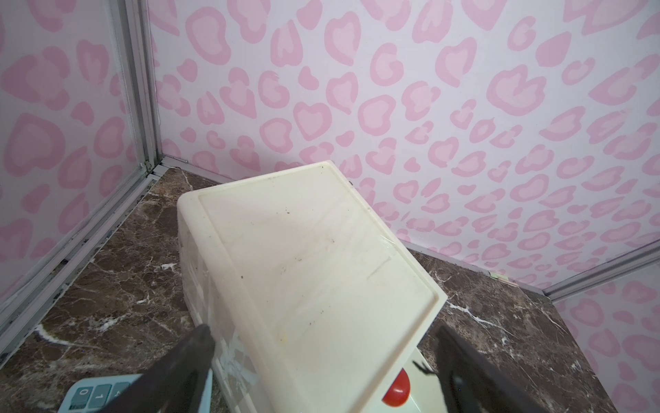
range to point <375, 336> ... 17.9 centimetres.
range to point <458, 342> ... 8.1 centimetres.
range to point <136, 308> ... 31.0 centimetres.
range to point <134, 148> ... 45.8 centimetres.
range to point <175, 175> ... 46.3 centimetres.
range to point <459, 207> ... 55.2 centimetres.
